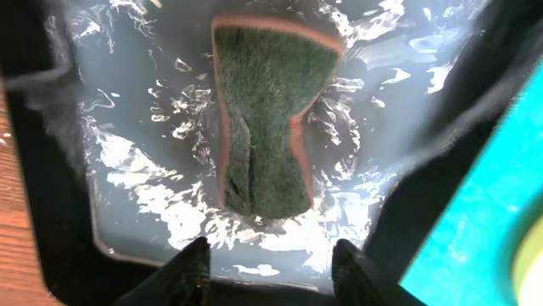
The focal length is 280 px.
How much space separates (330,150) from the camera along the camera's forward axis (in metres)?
0.15

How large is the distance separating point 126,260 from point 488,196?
236 mm

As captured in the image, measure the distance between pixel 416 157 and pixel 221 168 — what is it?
0.342 ft

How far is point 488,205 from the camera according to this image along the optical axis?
16.9 centimetres

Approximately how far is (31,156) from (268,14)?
0.12 metres

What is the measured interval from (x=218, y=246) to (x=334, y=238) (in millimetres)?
76

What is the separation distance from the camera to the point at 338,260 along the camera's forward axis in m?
0.09

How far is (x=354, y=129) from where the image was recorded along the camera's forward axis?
0.14 metres

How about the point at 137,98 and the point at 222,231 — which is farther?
the point at 222,231

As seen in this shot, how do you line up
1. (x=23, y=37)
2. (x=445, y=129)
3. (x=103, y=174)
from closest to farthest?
(x=23, y=37), (x=445, y=129), (x=103, y=174)

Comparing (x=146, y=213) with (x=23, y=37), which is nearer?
(x=23, y=37)

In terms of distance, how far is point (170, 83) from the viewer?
0.13m

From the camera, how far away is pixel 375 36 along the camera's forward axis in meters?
0.12

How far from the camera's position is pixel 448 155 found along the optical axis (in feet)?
0.43

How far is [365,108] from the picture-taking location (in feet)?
0.45

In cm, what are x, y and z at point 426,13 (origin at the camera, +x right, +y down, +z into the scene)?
(6.6, -6.0, 11.7)

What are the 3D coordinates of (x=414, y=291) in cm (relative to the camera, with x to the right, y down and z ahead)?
(10.7, 10.3, 20.5)

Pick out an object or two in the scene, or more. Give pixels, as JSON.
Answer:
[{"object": "sponge", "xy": [267, 119]}]
